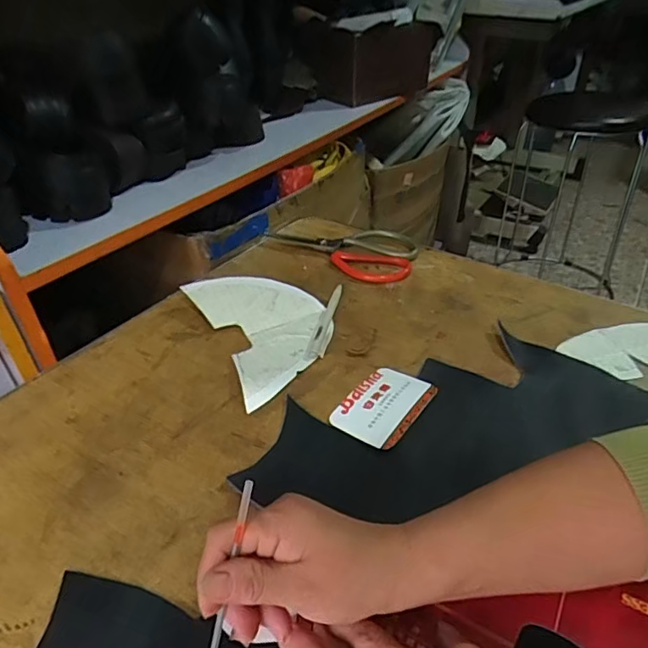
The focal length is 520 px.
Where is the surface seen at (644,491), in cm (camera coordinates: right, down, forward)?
(17.6, 9.2, 28.3)

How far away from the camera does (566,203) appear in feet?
6.74

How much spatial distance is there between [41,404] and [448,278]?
0.45 m

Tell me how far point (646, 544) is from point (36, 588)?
1.208ft

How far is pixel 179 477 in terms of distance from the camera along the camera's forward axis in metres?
0.40

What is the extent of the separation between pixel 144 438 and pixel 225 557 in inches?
7.75

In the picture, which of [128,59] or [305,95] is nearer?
[128,59]

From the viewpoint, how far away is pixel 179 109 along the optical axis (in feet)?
2.18

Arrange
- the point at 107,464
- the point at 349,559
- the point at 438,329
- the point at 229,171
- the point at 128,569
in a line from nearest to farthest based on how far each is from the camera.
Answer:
the point at 349,559, the point at 128,569, the point at 107,464, the point at 438,329, the point at 229,171

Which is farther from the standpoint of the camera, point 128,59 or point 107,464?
point 128,59

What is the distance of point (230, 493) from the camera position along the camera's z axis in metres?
0.39

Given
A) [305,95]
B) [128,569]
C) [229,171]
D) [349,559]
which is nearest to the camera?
[349,559]

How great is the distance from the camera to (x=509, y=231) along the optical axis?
1764mm

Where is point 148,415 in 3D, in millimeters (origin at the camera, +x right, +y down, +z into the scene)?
(-154, 80, 453)

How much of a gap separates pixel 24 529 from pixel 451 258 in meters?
0.52

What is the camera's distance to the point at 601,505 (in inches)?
11.01

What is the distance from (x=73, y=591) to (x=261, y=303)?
316mm

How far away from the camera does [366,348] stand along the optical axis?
20.26 inches

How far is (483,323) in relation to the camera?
21.55 inches

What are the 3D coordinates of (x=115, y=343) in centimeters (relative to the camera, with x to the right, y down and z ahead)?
(-21.4, 2.0, 53.0)

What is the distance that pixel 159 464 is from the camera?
0.41 metres

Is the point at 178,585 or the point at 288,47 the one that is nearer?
the point at 178,585

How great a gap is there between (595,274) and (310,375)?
4.914ft
